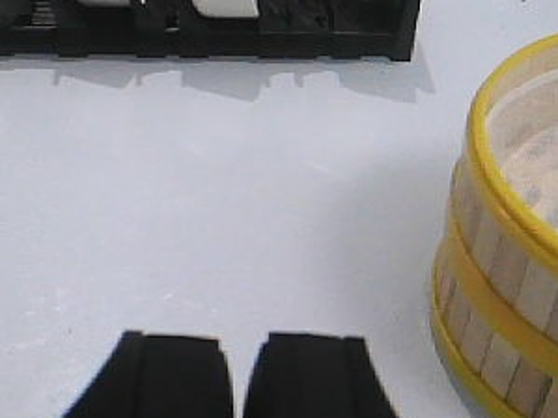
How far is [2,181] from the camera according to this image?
589 mm

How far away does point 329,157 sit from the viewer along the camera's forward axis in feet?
2.06

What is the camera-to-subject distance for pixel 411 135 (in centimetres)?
65.2

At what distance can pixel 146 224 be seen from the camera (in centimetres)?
56.6

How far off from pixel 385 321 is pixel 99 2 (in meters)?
0.35

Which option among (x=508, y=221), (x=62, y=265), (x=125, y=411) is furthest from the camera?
(x=62, y=265)

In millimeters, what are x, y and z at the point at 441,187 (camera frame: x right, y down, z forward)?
(107, -14, 610)

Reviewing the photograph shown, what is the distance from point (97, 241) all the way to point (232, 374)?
12.6 centimetres

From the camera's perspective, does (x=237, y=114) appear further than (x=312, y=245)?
Yes

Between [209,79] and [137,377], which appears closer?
[137,377]

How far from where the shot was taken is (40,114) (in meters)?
0.65

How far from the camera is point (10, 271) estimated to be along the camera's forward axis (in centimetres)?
52.8

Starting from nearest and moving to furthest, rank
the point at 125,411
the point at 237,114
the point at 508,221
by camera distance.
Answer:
1. the point at 125,411
2. the point at 508,221
3. the point at 237,114

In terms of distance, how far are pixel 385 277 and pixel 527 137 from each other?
12.0cm

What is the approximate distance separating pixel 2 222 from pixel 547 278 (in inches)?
12.91

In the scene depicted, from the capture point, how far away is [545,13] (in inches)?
31.09

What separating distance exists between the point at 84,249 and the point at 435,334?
0.21m

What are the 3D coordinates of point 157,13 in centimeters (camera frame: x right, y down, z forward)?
(-9.4, -15.1, 70.1)

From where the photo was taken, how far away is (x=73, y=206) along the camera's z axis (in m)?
0.57

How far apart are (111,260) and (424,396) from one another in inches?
7.73

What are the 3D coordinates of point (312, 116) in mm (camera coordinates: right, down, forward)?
(24, -67, 663)

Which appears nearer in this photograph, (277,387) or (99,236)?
(277,387)

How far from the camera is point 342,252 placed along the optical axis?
21.96 inches
